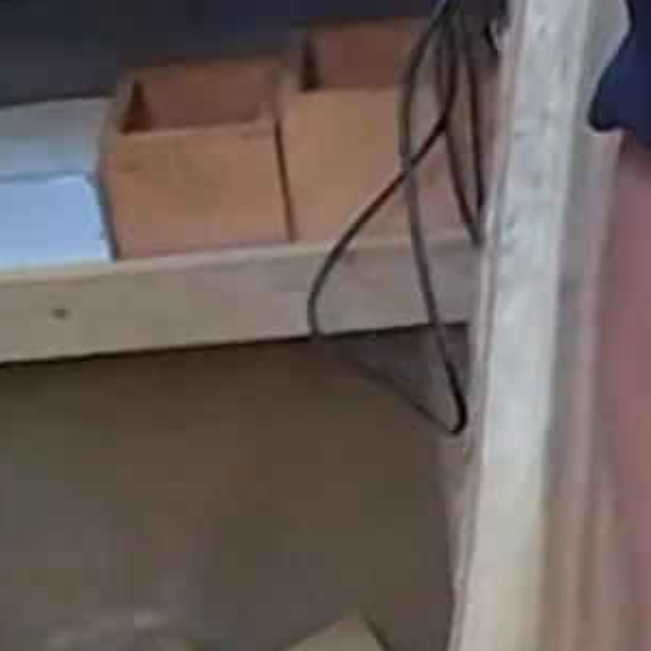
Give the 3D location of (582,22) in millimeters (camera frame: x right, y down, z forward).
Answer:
(132, -155, 785)

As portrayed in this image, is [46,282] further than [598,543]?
Yes

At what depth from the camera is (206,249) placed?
3.524 ft

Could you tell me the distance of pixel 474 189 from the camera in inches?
41.02

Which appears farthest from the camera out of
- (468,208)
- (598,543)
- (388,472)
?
(388,472)

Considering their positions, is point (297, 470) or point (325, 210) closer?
point (325, 210)

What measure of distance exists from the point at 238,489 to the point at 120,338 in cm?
43.1

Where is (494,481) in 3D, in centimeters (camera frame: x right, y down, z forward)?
(9.7, 8.9, 89.2)

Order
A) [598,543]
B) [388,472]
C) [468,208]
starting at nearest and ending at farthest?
[598,543]
[468,208]
[388,472]

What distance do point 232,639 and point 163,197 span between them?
0.64m

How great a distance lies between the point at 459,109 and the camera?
39.86 inches

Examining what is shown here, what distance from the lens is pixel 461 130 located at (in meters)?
1.02

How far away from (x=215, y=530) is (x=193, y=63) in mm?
544

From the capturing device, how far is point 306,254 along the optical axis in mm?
1076

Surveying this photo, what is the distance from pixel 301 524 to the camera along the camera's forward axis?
4.986 ft

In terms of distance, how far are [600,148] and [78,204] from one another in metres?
0.44

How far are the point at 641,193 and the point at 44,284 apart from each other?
2.473ft

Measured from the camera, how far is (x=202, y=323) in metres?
1.09

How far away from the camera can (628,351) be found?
39.1cm

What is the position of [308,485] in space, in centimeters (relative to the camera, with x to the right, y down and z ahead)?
(-1.7, 15.3, 148.2)

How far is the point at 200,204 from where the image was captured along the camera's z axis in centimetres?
107.7

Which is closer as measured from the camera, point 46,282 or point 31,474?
point 46,282

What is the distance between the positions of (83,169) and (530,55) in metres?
0.41
